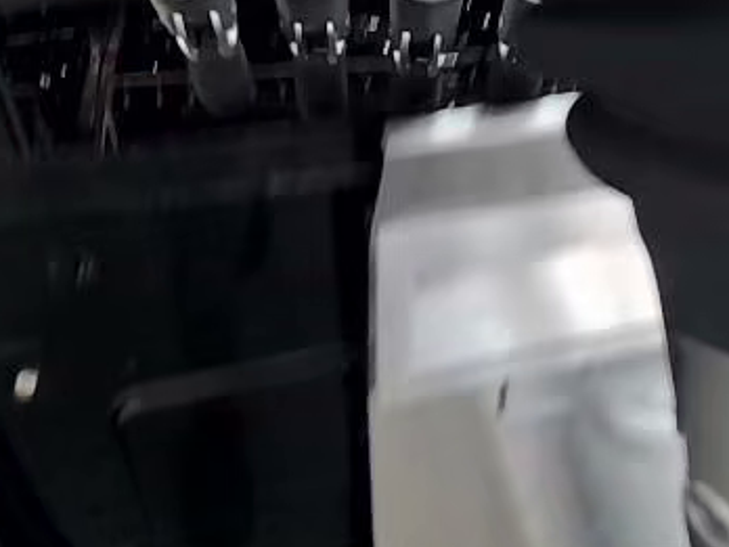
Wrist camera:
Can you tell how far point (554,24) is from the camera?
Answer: 2.3 in
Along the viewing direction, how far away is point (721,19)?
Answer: 1.8 in
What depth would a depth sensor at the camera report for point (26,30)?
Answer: 11.0 in
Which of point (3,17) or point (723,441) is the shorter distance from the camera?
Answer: point (723,441)
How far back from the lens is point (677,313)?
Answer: 2.7 in
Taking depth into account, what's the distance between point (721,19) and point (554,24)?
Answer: 0.6 in
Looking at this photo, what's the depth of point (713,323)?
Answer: 2.6 in
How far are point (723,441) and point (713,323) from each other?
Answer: 0.7 in
